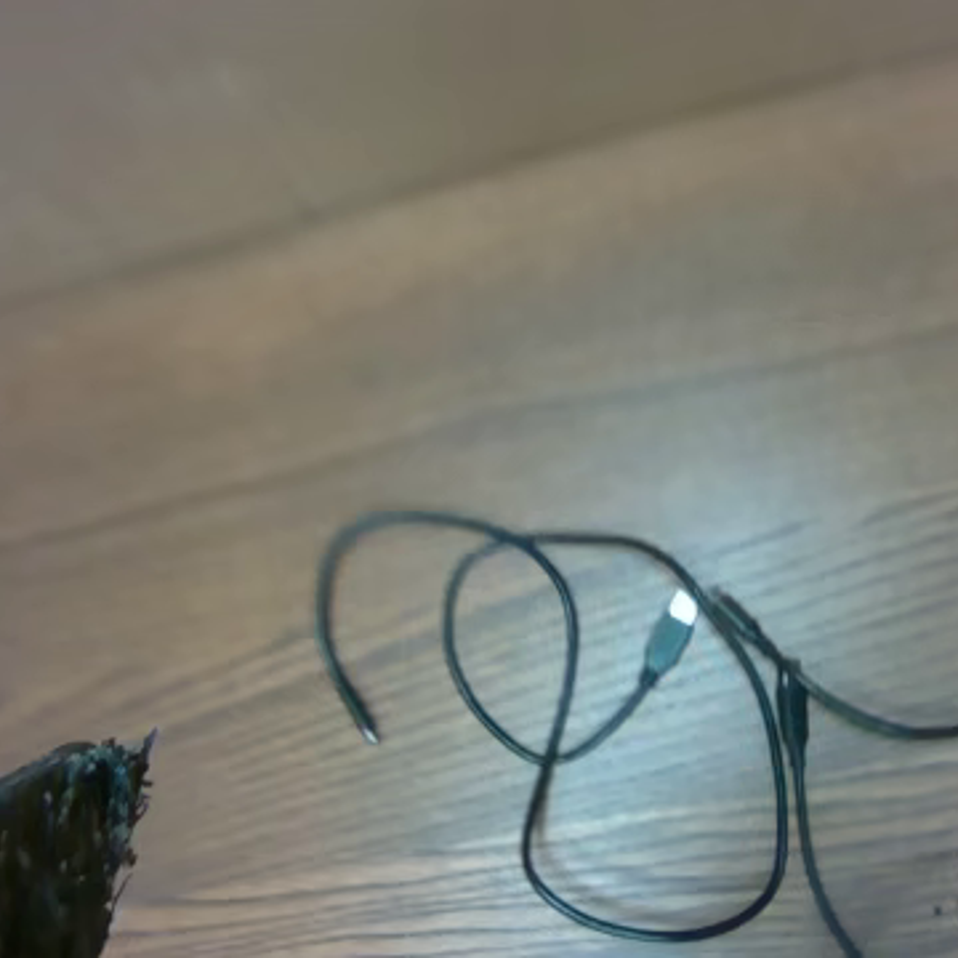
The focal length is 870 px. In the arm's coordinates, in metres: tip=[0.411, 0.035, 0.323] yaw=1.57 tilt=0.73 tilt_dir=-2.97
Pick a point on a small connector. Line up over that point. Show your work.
Small connector: at (671, 629)
Where the gripper would land: (670, 748)
Offset right in the image ≈ 0.002 m
Offset up in the image ≈ 0.056 m
Image right, in the arm's axes = (cos(yaw), sin(yaw)) = (cos(1.57), sin(1.57)) = (0.001, 1.000)
Image up, in the arm's axes = (-sin(yaw), cos(yaw)) = (-1.000, 0.001)
Move = offset right × image right + offset up × image up = 0.002 × (0.001, 1.000) + 0.056 × (-1.000, 0.001) = (-0.056, 0.002) m
Target = tip + move = (0.411, 0.035) + (-0.056, 0.002) = (0.355, 0.037) m
Length of the move = √((-0.056)² + 0.002²) = 0.056 m
Lined up before the move (within 0.02 m)? 0.056 ≥ 0.02, so no
